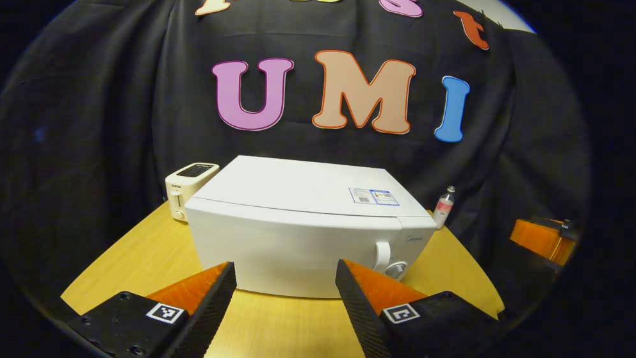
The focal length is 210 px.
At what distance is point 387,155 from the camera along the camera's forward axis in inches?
28.10

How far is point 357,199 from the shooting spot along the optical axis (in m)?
0.336

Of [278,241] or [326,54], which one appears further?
[326,54]

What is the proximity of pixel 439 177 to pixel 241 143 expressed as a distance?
31.04 inches

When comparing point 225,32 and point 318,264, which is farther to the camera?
point 225,32

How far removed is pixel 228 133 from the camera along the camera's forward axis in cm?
70.2

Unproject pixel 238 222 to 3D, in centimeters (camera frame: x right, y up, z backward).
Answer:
(-10.7, -6.9, -26.0)

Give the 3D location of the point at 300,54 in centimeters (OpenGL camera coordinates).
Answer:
(-4.0, 48.3, -57.7)

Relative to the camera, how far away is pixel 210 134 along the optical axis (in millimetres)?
698

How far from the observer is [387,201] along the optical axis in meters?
0.341

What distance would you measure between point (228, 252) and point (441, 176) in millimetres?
787

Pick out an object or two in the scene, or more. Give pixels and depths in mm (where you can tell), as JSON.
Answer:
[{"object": "wooden table", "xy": [285, 337]}, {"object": "cream toaster", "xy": [189, 188], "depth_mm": 510}, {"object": "white microwave", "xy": [292, 223], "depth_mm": 263}]

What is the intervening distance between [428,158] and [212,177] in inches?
31.18

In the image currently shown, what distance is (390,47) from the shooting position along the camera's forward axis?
0.565 m

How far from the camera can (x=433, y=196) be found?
0.752 m

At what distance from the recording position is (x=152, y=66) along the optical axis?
52.5 cm

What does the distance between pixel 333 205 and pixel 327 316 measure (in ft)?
0.869

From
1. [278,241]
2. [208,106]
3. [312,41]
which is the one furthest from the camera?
[208,106]
